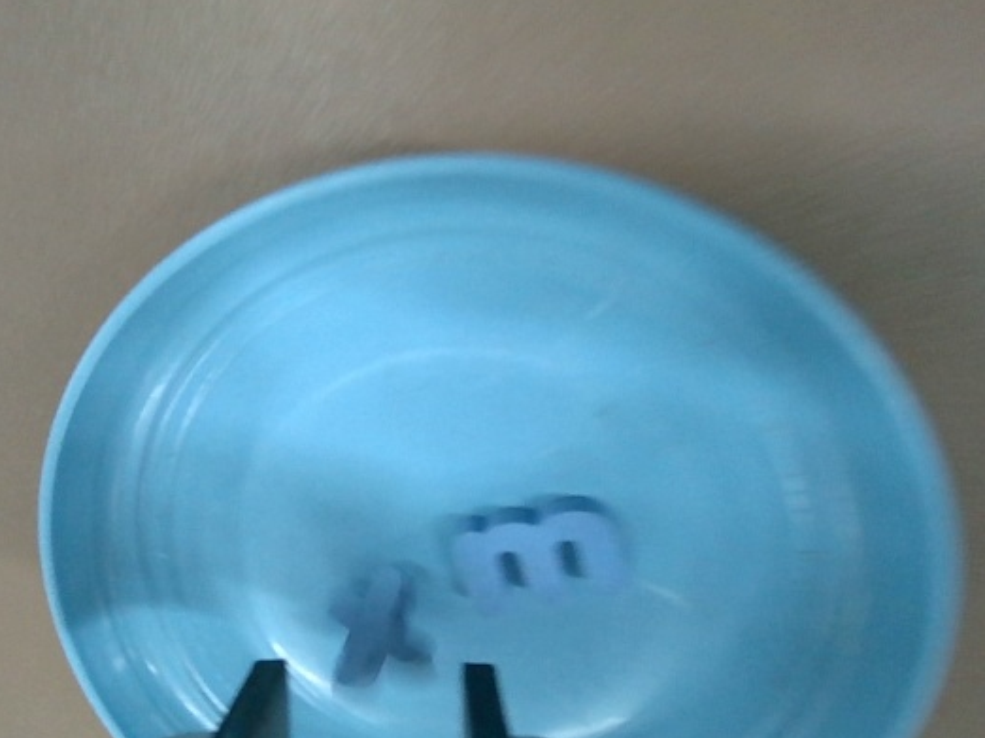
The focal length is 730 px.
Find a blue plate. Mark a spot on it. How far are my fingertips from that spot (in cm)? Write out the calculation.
Where the fingertips would meet: at (371, 730), depth ≈ 16.4 cm
Blue plate: at (442, 412), depth ≈ 16.9 cm
Ahead = object depth - fingertip depth = 16.9 - 16.4 = 0.5 cm
Right of the fingertips ≈ 1.6 cm
Down from the fingertips ≈ -7.2 cm
Straight-line distance = sqrt(ahead^2 + right^2 + down^2) = sqrt(0.5^2 + 1.6^2 + (-7.2)^2) = 7.4 cm
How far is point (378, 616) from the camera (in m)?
0.187
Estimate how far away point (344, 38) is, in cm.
14.6
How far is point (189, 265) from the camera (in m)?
0.145
